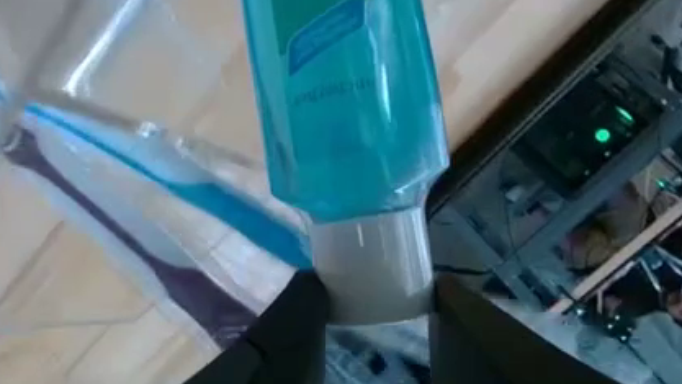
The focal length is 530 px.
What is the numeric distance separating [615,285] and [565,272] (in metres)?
0.265

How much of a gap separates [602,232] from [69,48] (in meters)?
3.222

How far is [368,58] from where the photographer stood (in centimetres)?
8.9

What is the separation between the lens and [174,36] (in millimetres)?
177

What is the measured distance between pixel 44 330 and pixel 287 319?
22.9cm

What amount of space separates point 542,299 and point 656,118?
3.644ft

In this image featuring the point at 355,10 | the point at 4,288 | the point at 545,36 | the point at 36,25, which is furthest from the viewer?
the point at 545,36

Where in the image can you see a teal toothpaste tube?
(334, 62)

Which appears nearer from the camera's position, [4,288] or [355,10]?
[355,10]

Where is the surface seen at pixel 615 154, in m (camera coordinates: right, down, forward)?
(1.383, -0.189, 2.701)

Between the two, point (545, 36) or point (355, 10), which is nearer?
point (355, 10)

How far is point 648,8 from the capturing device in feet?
1.161

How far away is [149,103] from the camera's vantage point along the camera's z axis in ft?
0.629

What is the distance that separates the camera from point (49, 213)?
201 millimetres

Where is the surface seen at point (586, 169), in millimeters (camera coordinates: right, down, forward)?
(1263, -117, 2761)

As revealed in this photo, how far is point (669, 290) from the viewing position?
9.455 ft

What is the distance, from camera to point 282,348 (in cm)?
7.0

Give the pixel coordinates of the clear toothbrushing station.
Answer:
(17, 120)

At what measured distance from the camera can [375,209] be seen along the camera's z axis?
0.301ft
